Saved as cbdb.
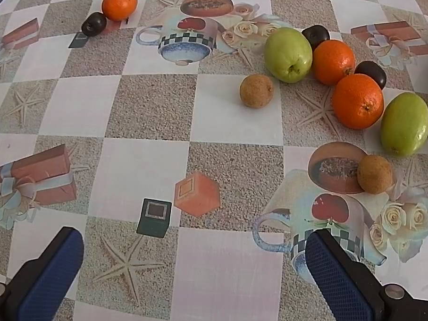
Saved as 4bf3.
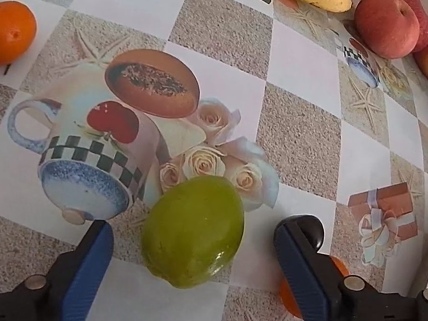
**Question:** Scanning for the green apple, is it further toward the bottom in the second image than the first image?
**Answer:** yes

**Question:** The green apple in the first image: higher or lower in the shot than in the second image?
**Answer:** higher

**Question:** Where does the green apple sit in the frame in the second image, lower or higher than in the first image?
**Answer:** lower

